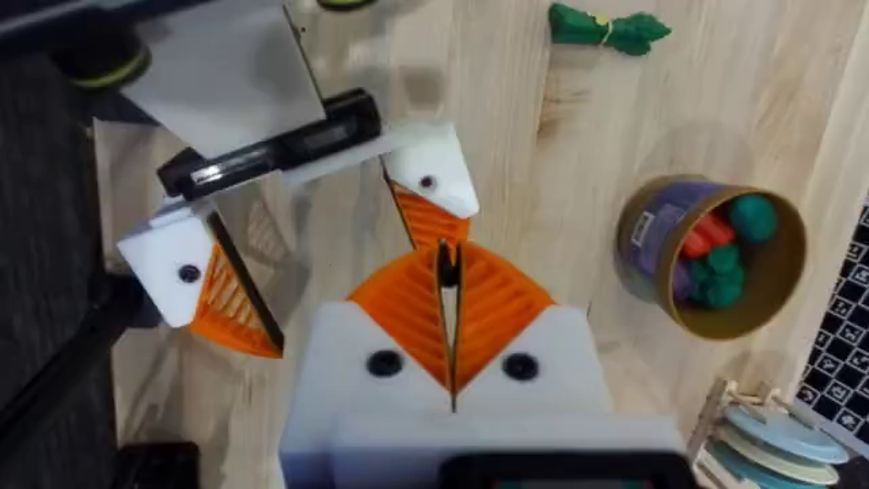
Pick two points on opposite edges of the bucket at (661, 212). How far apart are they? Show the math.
Actual size ≈ 13.8 cm
Edge pixels: (693, 331), (723, 184)
Apparent size = √((723 − 693)² + (331 − 184)²) = 150 px
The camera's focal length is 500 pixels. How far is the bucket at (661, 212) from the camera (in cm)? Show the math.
Distance = focal length × actual size / apparent size = 500 × 13.8 / 150 = 46.0 cm
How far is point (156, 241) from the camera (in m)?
0.24
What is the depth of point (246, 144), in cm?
21.4
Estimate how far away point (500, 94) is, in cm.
43.4
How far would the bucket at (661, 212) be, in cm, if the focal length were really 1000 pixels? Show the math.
Distance = focal length × actual size / apparent size = 1000 × 13.8 / 150 = 92.0 cm
